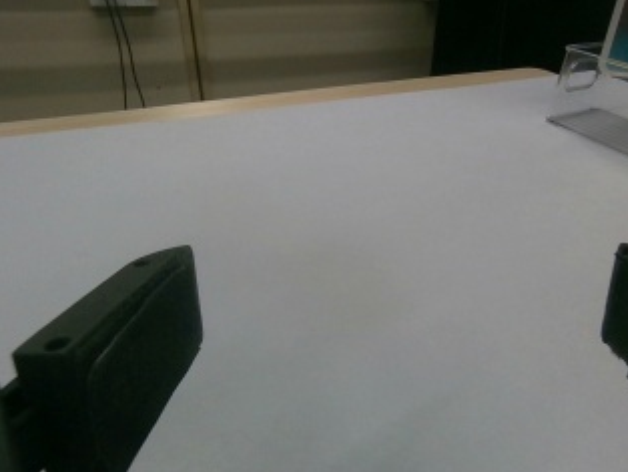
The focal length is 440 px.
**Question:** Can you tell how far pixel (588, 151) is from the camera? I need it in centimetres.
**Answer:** around 37.1 cm

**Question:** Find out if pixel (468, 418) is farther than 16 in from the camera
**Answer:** nope

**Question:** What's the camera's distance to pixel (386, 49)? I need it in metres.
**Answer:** around 1.740 m

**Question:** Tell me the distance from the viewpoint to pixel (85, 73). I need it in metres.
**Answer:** around 1.303 m

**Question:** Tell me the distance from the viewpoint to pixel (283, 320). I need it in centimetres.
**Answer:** around 21.1 cm

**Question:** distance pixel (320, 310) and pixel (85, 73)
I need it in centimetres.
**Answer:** around 136.2 cm

